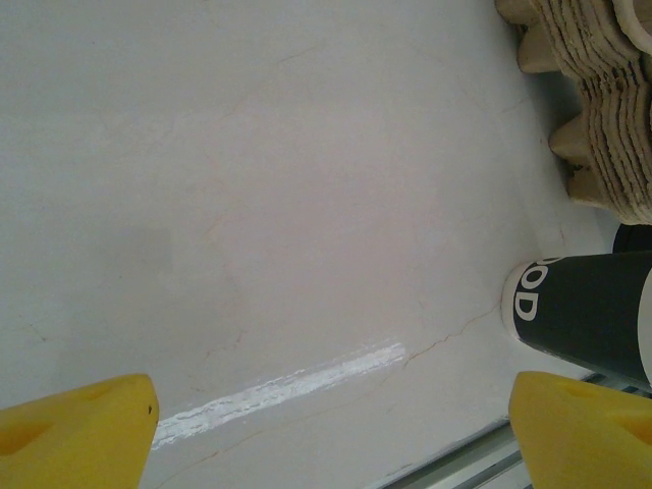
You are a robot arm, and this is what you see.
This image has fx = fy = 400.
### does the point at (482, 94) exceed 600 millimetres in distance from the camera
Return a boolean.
false

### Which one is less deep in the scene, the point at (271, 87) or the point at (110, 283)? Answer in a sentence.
Between the point at (271, 87) and the point at (110, 283), the lens is nearest to the point at (110, 283).

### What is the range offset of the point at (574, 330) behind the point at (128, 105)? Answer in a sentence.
Seen from the camera, the point at (574, 330) lies further off than the point at (128, 105) by about 49 millimetres.

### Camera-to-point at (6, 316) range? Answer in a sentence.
The range from the camera to the point at (6, 316) is 163 millimetres.

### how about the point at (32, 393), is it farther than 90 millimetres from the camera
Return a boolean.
true

